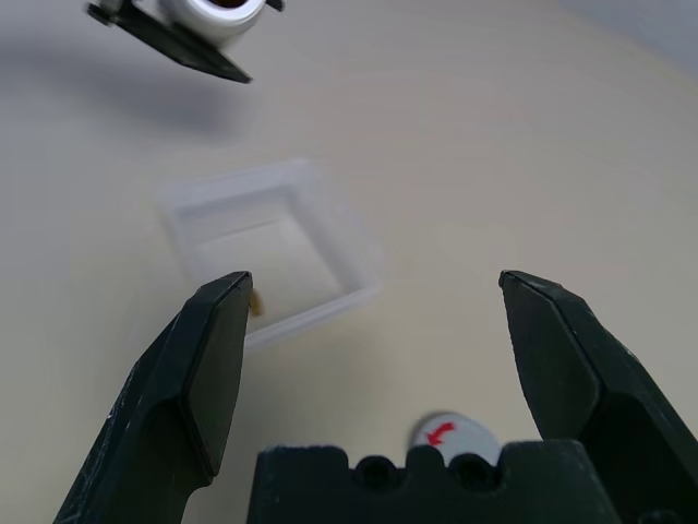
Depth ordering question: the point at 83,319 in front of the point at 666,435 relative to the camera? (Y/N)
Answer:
N.
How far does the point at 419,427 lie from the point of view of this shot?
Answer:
Along the camera's viewing axis, the point at 419,427 is 23.6 centimeters out.
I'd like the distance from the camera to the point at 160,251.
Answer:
From the lens, the point at 160,251 is about 27.8 centimeters away.
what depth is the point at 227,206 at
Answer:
The estimated depth of the point at 227,206 from the camera is 30.5 centimeters.
